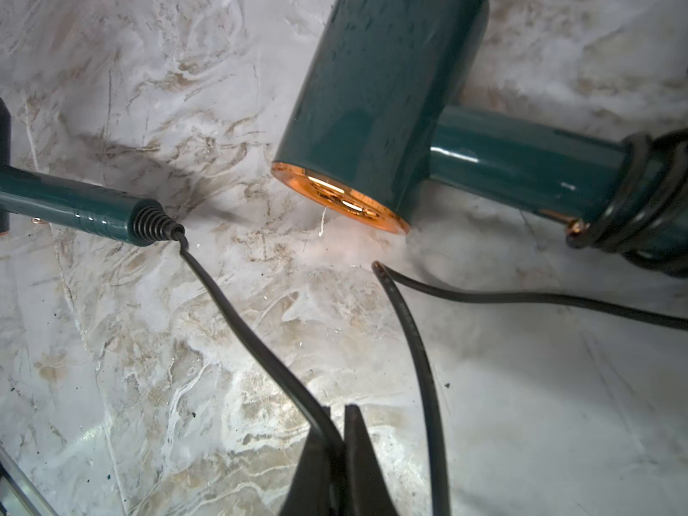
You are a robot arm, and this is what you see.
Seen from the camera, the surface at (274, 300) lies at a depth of 20 centimetres.
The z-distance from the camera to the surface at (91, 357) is 26 centimetres.
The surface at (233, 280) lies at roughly 22 centimetres from the camera.
